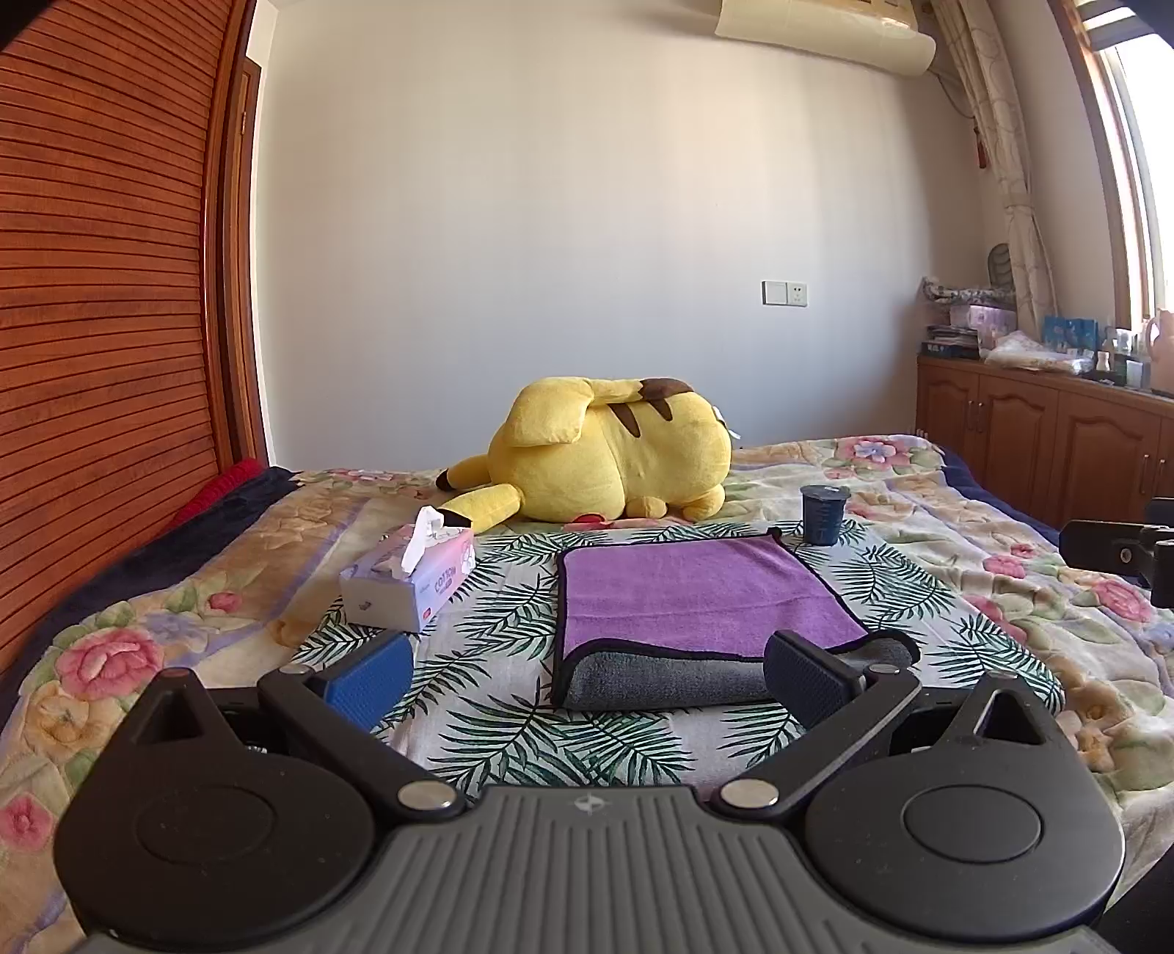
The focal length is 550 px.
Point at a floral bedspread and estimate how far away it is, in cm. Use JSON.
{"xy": [234, 621], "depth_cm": 46.5}
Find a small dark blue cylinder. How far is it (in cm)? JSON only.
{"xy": [825, 501], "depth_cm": 60.4}
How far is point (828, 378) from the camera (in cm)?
170.7
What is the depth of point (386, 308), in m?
1.586
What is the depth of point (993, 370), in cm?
127.2
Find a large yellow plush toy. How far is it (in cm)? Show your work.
Pixel: (577, 448)
Edge pixels: (579, 378), (586, 515)
Apparent size = sqrt((586 - 579)**2 + (515 - 378)**2) = 137 px
Real size ~ 20.0 cm
Distance = focal length * real size / apparent size = 550 * 20.0 / 137 = 80.3 cm
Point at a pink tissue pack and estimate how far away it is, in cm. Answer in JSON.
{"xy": [389, 597], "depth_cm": 45.1}
